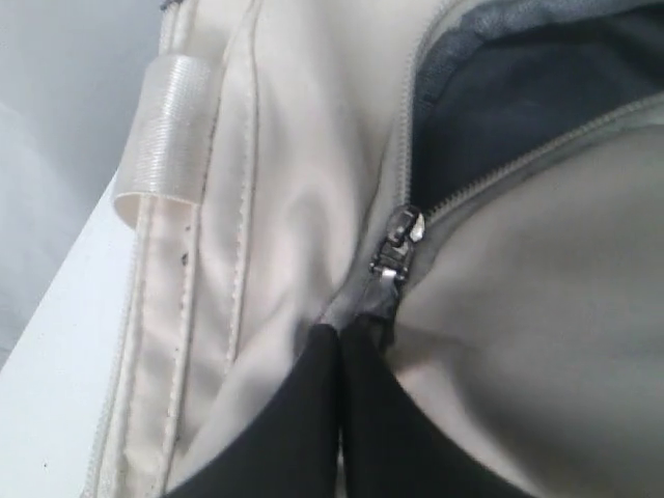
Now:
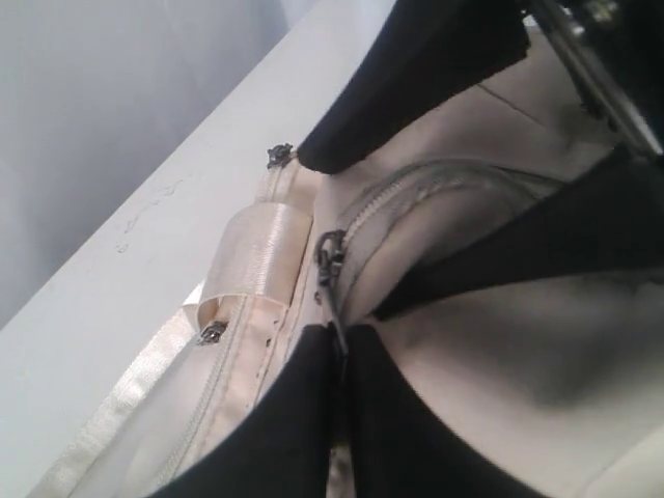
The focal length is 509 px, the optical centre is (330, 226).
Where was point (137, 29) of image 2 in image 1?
out of view
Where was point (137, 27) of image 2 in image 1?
out of view
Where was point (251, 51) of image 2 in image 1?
out of view
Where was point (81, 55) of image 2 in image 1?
out of view
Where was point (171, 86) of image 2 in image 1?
out of view
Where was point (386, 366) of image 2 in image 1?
on the gripper
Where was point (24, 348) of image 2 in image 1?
[76, 294]
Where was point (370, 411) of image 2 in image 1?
on the gripper
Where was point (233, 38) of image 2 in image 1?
out of view
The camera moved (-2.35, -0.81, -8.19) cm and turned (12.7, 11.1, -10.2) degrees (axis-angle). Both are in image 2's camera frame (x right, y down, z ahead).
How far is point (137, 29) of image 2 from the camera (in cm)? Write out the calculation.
Match in image 1: out of view, so can't triangulate
Depth ≈ 52.9 cm
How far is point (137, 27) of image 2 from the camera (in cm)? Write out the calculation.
Match in image 1: out of view, so can't triangulate
Depth ≈ 52.9 cm
